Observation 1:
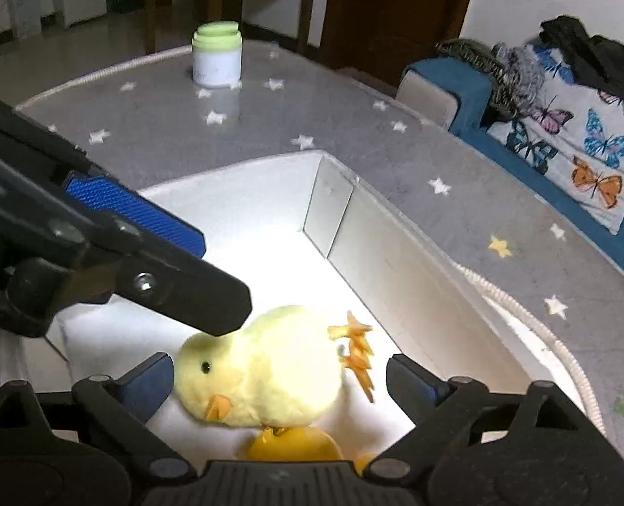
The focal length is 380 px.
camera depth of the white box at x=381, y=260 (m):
0.21
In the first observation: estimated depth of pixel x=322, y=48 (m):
2.17
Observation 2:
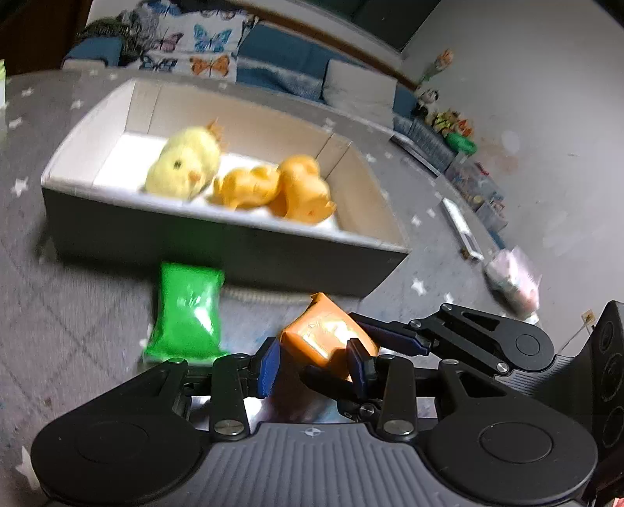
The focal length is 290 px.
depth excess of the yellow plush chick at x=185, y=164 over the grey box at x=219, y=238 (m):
0.03
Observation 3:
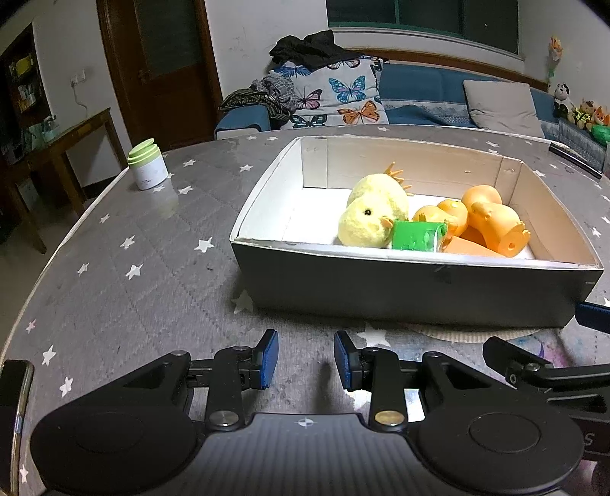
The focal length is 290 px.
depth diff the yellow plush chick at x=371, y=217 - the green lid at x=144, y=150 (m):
-0.17
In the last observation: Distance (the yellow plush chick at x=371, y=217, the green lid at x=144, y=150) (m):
0.40
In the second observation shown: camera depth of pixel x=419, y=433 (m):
0.06
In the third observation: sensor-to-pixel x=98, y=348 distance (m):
0.21
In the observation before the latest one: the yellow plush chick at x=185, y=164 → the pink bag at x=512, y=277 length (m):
0.50
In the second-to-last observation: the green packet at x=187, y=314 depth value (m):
0.16
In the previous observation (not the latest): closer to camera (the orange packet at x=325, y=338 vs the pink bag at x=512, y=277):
orange packet
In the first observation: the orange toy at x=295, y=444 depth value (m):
0.15
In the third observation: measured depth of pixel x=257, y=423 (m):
0.06
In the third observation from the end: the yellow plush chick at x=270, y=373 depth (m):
0.15
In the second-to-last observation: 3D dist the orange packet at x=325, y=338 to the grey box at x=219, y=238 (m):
0.09
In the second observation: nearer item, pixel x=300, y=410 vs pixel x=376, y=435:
pixel x=376, y=435
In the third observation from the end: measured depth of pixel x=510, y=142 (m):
1.18
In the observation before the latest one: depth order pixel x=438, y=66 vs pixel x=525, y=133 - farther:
pixel x=438, y=66
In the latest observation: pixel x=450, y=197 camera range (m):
0.31
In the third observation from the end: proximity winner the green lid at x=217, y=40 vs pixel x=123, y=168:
pixel x=123, y=168
